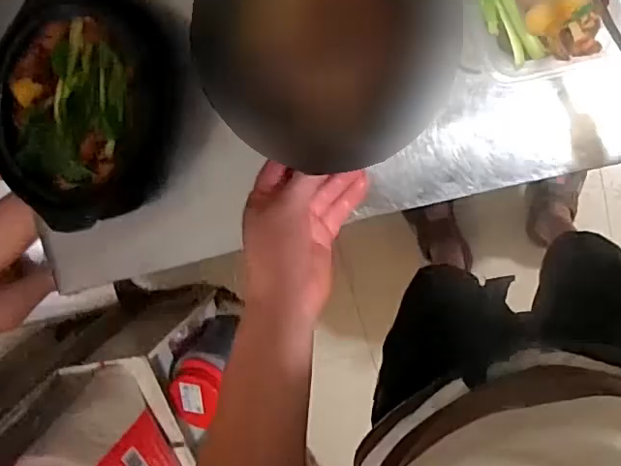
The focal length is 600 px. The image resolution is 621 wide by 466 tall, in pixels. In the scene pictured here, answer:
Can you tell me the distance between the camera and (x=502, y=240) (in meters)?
1.26

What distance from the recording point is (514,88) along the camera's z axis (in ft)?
1.37

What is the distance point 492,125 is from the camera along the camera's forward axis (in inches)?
17.07

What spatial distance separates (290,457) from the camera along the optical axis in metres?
0.39

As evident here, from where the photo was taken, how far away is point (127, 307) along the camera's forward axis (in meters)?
1.47

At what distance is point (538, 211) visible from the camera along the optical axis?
3.863 ft

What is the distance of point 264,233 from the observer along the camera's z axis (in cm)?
42.4

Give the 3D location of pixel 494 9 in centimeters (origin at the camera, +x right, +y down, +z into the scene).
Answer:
(11.9, -15.5, 37.5)

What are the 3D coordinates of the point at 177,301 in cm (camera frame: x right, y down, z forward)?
(-31.9, 15.5, 138.0)

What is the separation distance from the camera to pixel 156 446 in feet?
3.23

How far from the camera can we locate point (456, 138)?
1.450 feet
